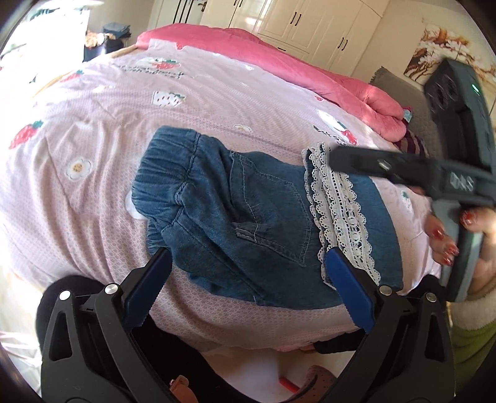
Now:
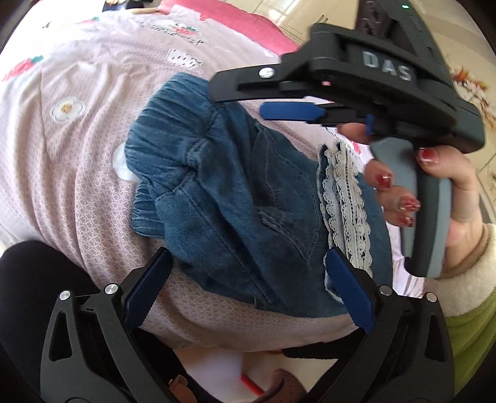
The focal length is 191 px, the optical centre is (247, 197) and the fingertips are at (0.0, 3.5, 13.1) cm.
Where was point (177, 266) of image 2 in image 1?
[187, 278]
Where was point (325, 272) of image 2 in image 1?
[322, 267]
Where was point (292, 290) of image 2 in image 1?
[280, 285]
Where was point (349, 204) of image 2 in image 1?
[337, 201]
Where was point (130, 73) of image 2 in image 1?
[123, 125]
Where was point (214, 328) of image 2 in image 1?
[228, 326]
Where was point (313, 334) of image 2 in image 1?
[329, 325]
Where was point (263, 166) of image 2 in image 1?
[241, 189]
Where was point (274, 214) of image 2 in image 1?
[248, 227]
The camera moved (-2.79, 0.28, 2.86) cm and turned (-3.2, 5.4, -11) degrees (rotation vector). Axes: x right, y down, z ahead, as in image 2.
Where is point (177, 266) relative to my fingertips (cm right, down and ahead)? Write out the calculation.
Same point in image 1: (187, 278)
Lens distortion: too large to triangulate
Depth by eye ~ 11.2 cm
Right of the camera ~ -4.5 cm
Down from the camera ~ 4.4 cm
Offset = (right, down, depth) - fingertips = (-4.5, 4.4, 11.2) - (0.0, 3.5, 13.1) = (-4.5, 0.9, -1.9) cm
Would the fingertips close on that exact spot? maybe
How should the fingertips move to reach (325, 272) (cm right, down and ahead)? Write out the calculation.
Same point in image 1: (322, 267)
Lens distortion: too large to triangulate
Depth by eye ~ 15.3 cm
Right of the camera ~ 7.1 cm
Down from the camera ~ 6.8 cm
Offset = (right, down, depth) - fingertips = (7.1, 6.8, 15.3) - (0.0, 3.5, 13.1) = (7.1, 3.3, 2.2) cm
Would the fingertips close on that exact spot? no
